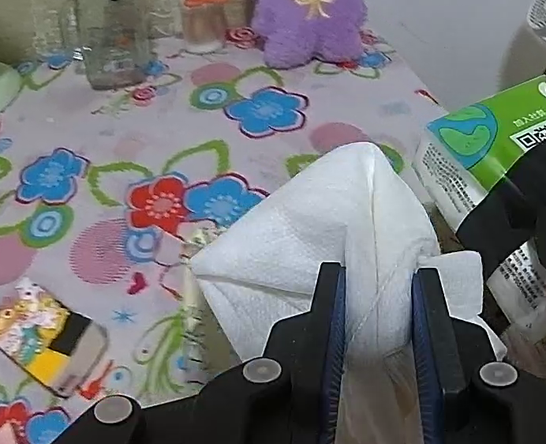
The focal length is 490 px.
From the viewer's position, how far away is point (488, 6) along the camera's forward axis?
682mm

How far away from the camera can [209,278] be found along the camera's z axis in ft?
0.445

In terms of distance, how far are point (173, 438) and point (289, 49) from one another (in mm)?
507

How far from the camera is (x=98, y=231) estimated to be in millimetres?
366

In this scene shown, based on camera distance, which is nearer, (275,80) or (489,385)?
(489,385)

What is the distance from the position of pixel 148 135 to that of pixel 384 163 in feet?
1.155

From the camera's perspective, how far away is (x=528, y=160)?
0.119 meters

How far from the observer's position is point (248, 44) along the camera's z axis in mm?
597

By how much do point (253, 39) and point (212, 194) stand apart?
0.309 meters

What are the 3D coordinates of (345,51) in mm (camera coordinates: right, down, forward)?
(81, -197, 537)

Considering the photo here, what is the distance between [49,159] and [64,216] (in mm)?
91

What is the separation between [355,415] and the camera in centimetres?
11.8

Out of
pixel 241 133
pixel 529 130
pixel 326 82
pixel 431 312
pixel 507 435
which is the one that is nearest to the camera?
pixel 507 435

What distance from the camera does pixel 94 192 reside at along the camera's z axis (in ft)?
1.309

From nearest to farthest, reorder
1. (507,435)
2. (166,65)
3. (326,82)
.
(507,435) < (326,82) < (166,65)

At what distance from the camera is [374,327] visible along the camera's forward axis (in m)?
0.113

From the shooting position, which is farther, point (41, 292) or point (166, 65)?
point (166, 65)

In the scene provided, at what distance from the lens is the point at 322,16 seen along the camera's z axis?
20.19 inches

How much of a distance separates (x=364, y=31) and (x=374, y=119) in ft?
0.723

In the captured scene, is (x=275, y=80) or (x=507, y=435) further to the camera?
(x=275, y=80)

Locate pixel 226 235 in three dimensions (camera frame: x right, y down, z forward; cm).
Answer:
(-1.3, 0.4, 13.6)

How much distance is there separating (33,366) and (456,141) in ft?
0.840

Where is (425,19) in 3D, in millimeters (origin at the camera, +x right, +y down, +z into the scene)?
(233, -316, 685)
